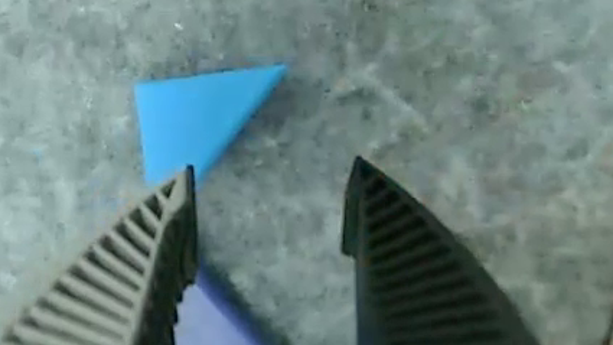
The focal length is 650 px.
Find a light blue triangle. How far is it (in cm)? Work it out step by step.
Location: (199, 117)
Edge pixels: (208, 74), (219, 157)
Size in pixels = √((219 − 208)² + (157 − 74)²) = 84 px
Real size ≈ 1.8 cm
Depth = focal length × real size / size in pixels = 650 × 1.8 / 84 = 13.9 cm
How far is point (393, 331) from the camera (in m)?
0.087
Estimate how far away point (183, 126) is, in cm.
14.0
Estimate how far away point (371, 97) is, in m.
0.151
